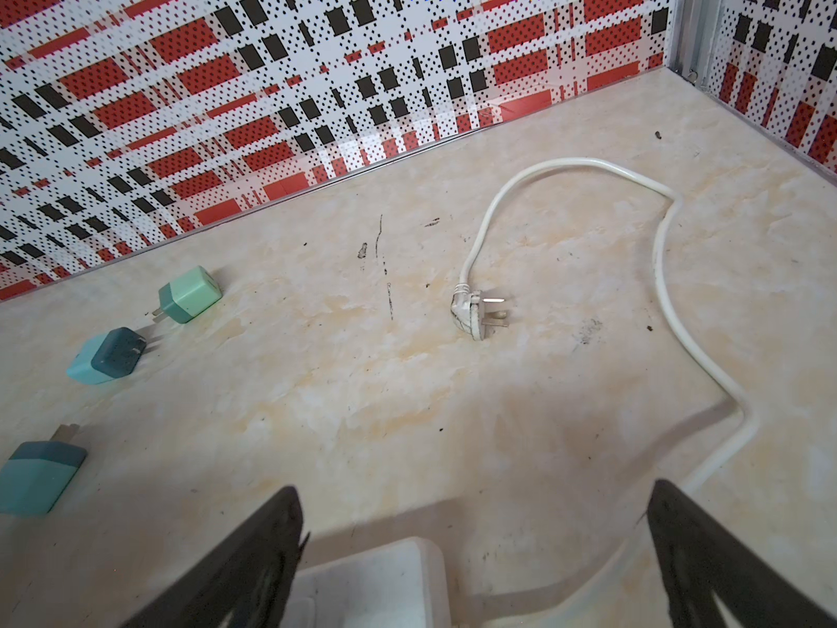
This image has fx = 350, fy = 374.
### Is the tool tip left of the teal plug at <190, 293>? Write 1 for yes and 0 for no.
0

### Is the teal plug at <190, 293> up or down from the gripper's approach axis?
down

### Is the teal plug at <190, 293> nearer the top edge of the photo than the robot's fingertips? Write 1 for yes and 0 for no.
1

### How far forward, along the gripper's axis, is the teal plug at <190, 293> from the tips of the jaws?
0.258 meters

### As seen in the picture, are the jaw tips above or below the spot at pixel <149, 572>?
above

